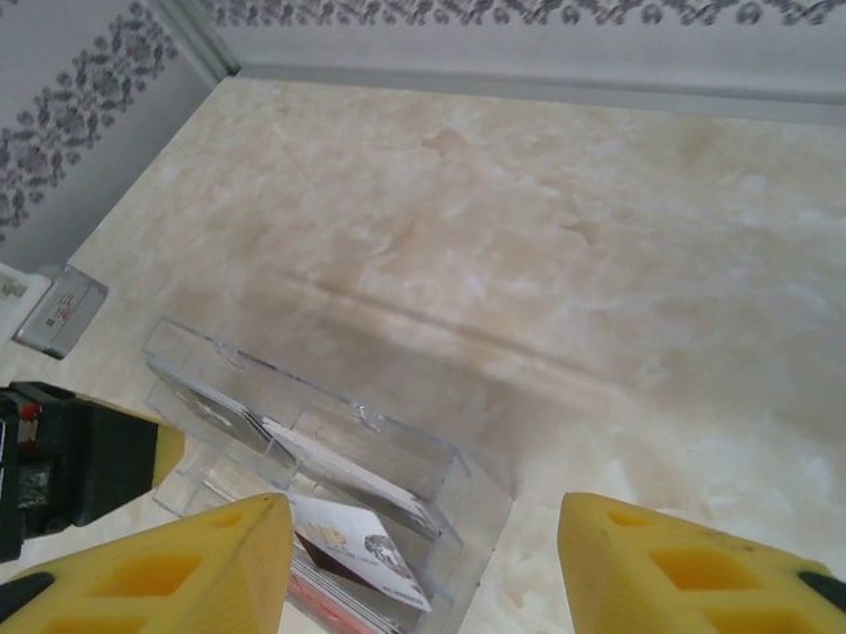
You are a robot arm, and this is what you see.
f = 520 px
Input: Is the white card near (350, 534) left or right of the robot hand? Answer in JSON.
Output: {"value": "left"}
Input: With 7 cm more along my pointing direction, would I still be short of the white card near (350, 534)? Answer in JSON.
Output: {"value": true}
